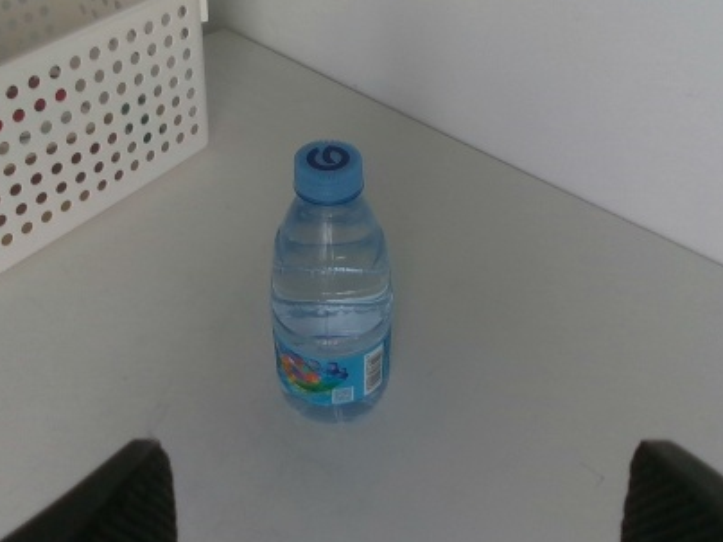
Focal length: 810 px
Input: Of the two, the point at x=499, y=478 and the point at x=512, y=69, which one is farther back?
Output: the point at x=512, y=69
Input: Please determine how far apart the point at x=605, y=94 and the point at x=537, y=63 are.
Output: approximately 5.6 centimeters
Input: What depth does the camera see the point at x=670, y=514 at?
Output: approximately 10.2 centimeters
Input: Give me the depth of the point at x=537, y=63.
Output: approximately 59.6 centimeters
